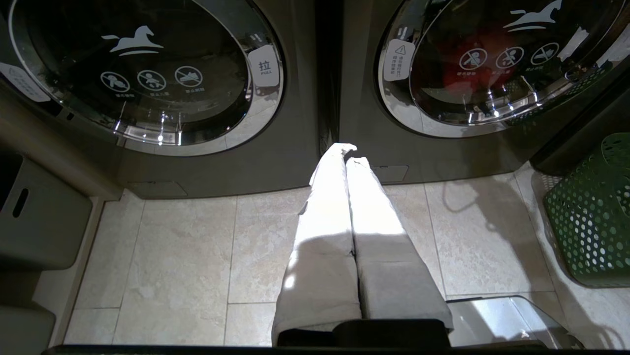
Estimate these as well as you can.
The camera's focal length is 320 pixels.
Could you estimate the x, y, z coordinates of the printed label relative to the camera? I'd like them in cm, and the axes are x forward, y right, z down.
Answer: (63.7, 16.8, -24.9)
